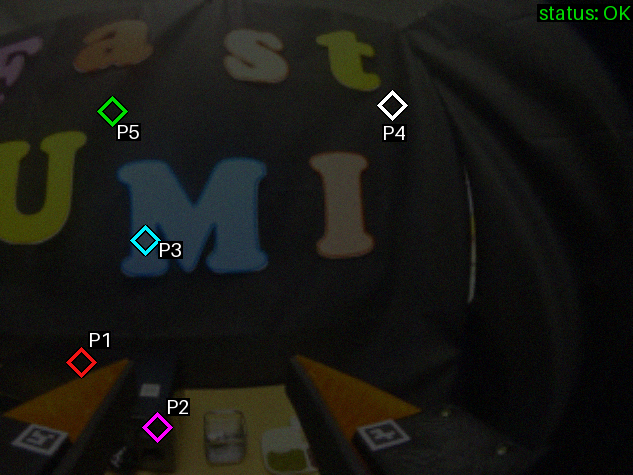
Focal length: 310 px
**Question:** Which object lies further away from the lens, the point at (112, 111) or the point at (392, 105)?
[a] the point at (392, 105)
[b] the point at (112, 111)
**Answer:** a

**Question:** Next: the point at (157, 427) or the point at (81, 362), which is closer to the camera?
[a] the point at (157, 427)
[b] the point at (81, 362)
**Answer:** a

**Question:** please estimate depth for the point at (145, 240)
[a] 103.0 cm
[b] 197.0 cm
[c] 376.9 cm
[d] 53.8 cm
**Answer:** d

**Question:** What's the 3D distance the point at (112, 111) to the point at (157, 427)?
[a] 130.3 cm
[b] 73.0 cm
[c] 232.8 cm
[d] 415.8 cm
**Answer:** b

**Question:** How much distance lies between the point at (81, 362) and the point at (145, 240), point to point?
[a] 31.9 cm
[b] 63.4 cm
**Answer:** a

